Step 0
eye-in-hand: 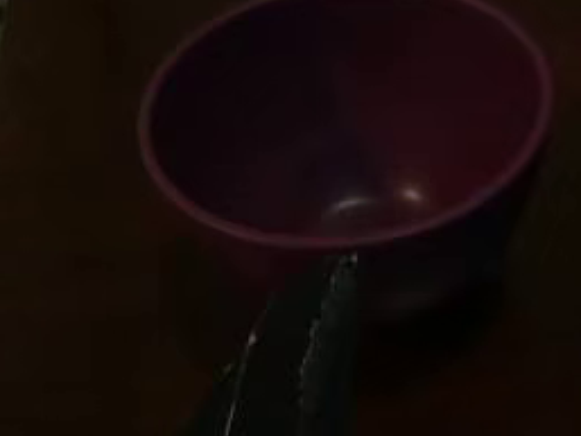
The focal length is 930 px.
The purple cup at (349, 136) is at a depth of 0.269 meters.
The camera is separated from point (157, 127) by 0.231 meters.
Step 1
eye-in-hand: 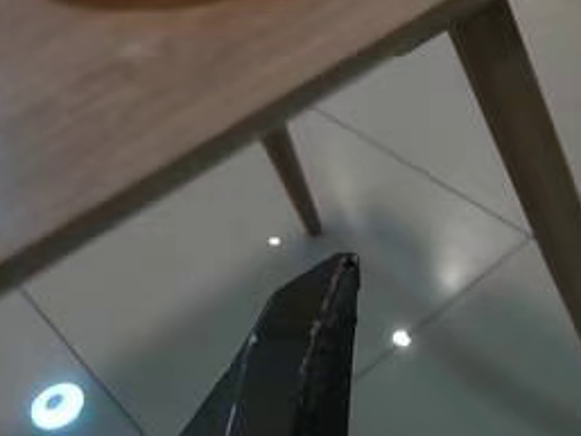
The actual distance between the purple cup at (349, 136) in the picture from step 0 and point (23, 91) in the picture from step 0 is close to 0.141 meters.
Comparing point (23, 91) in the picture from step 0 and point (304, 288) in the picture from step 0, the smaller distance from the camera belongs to point (304, 288) in the picture from step 0.
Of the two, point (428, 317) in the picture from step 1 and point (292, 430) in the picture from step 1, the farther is point (428, 317) in the picture from step 1.
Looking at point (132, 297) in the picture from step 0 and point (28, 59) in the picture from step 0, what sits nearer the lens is point (132, 297) in the picture from step 0.
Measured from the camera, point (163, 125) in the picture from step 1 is 0.359 meters away.
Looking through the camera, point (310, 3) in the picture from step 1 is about 0.409 meters away.
